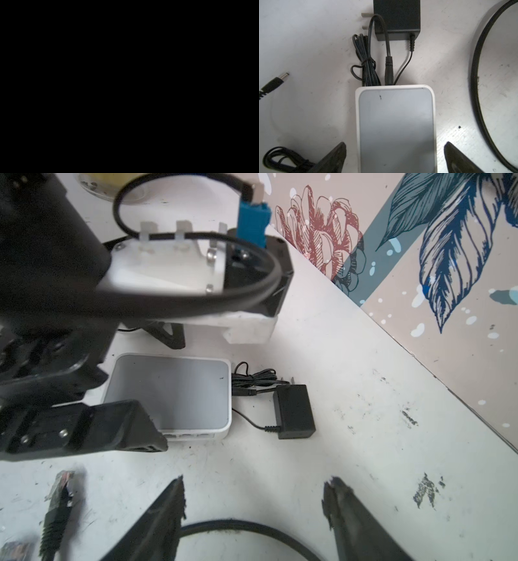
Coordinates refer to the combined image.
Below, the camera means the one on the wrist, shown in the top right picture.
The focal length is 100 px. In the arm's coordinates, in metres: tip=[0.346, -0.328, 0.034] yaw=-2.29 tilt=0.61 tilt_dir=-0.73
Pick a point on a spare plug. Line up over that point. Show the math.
Spare plug: pixel (282, 78)
Going straight down, the gripper lands at: (393, 147)
Error right in the image ≈ -0.135 m
Error up in the image ≈ 0.066 m
Image right, in the arm's axes = (cos(yaw), sin(yaw)) = (cos(-2.29), sin(-2.29)) = (-0.659, -0.752)
Image up, in the arm's axes = (-sin(yaw), cos(yaw)) = (0.752, -0.659)
Move = error right × image right + error up × image up = -0.135 × (-0.659, -0.752) + 0.066 × (0.752, -0.659) = (0.139, 0.058) m
Goal = tip + move = (0.346, -0.328) + (0.139, 0.058) = (0.485, -0.270) m
Distance to move = √(0.139² + 0.058²) = 0.151 m
Already lined up (within 0.02 m)? 0.151 ≥ 0.02, so no
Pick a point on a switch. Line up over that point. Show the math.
Switch: pixel (395, 133)
Going straight down, the gripper lands at: (393, 147)
Error right in the image ≈ 0.002 m
Error up in the image ≈ 0.013 m
Image right, in the arm's axes = (cos(yaw), sin(yaw)) = (cos(-2.29), sin(-2.29)) = (-0.659, -0.752)
Image up, in the arm's axes = (-sin(yaw), cos(yaw)) = (0.752, -0.659)
Move = error right × image right + error up × image up = 0.002 × (-0.659, -0.752) + 0.013 × (0.752, -0.659) = (0.008, -0.010) m
Goal = tip + move = (0.346, -0.328) + (0.008, -0.010) = (0.354, -0.338) m
Distance to move = √(0.008² + (-0.010)²) = 0.013 m
Already lined up (within 0.02 m)? 0.013 < 0.02, so yes
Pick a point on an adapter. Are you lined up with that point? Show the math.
Adapter: pixel (396, 18)
Going straight down, the gripper lands at: (393, 147)
Error right in the image ≈ 0.004 m
Error up in the image ≈ 0.119 m
Image right, in the arm's axes = (cos(yaw), sin(yaw)) = (cos(-2.29), sin(-2.29)) = (-0.659, -0.752)
Image up, in the arm's axes = (-sin(yaw), cos(yaw)) = (0.752, -0.659)
Move = error right × image right + error up × image up = 0.004 × (-0.659, -0.752) + 0.119 × (0.752, -0.659) = (0.087, -0.081) m
Goal = tip + move = (0.346, -0.328) + (0.087, -0.081) = (0.433, -0.409) m
Distance to move = √(0.087² + (-0.081)²) = 0.119 m
Lined up (within 0.02 m)? 0.119 ≥ 0.02, so no
